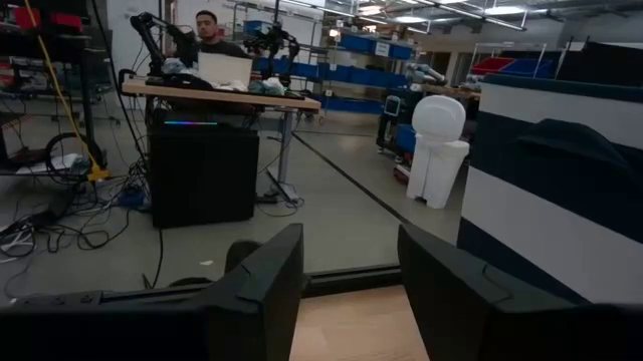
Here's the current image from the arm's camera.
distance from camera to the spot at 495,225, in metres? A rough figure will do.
~0.4 m
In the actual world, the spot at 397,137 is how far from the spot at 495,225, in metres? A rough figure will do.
~3.1 m
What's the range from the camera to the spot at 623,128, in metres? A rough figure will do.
~0.2 m
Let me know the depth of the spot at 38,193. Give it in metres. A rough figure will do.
~2.0 m
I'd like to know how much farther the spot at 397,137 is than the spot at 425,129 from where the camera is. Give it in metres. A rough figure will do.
~0.8 m
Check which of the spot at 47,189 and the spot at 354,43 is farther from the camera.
the spot at 354,43
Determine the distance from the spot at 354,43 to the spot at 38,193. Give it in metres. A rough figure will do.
~4.3 m
